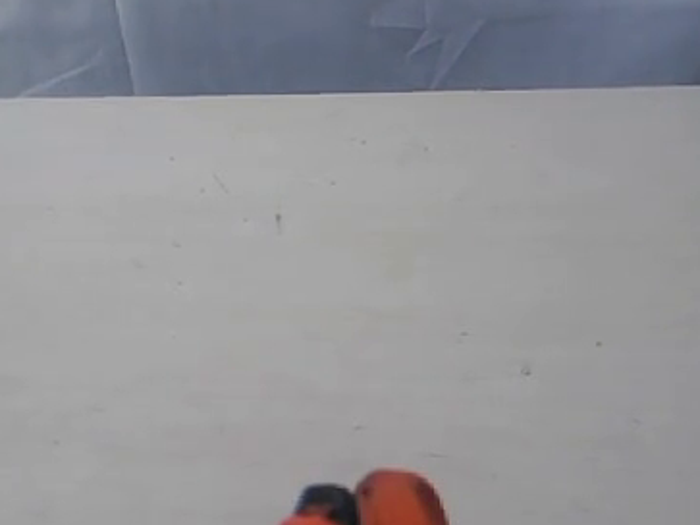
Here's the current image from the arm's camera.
What's the distance from my viewpoint to the surface at <355, 240>, in cm?
50.7 cm
Which is farther out, the surface at <2, 275> or the surface at <255, 365>?
the surface at <2, 275>
Distance of the surface at <85, 408> from the lens, in cm?
40.2 cm
Please give distance of the surface at <693, 10> from the surface at <2, 275>. Use cm.
53.2 cm
Estimate the distance between the camera and the surface at <693, 10>. Use cm.
72.6 cm
The surface at <425, 354> to the surface at <85, 408>, how far, in cm?
14.9 cm
distance from camera to the surface at <494, 352>, in cm?
42.1 cm
